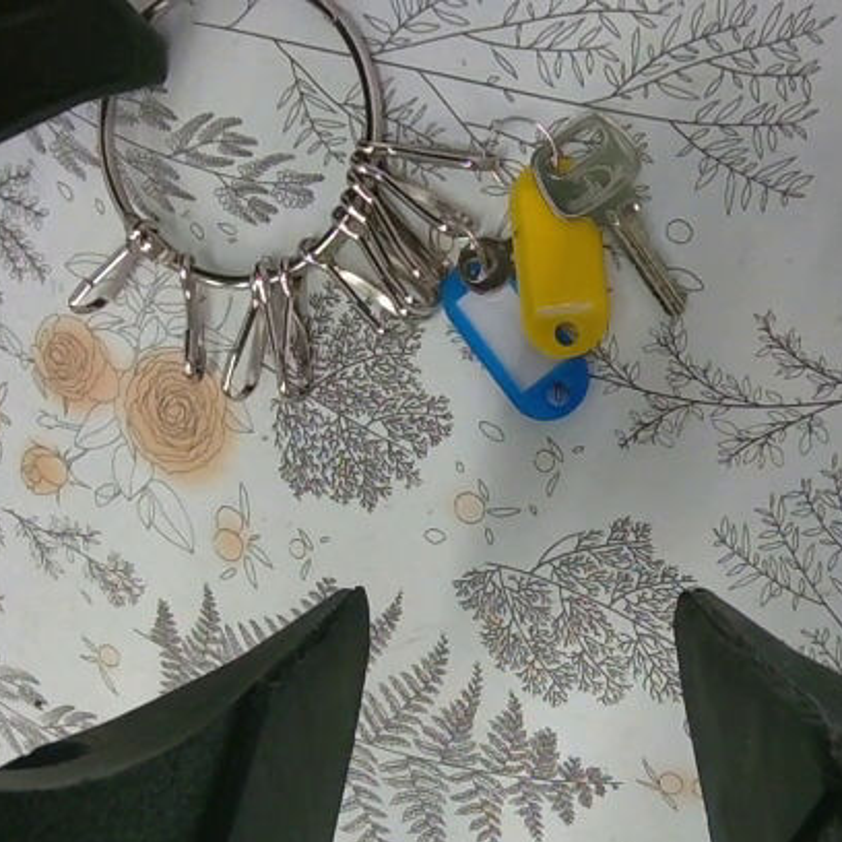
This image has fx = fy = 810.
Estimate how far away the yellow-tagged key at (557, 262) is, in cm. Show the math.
Physical size ≈ 2.2 cm
Edges: (514, 267), (602, 257)
Apparent size = sqrt((602 - 514)^2 + (267 - 257)^2) = 89 px
Distance = focal length * physical size / apparent size = 810 * 2.2 / 89 = 20.0 cm
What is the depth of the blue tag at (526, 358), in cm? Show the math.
Physical size ≈ 4.9 cm
Edges: (448, 275), (574, 409)
Apparent size = sqrt((574 - 448)^2 + (409 - 275)^2) = 184 px
Distance = focal length * physical size / apparent size = 810 * 4.9 / 184 = 21.6 cm
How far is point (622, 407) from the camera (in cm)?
20.9
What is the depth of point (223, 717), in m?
0.086
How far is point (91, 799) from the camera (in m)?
0.057
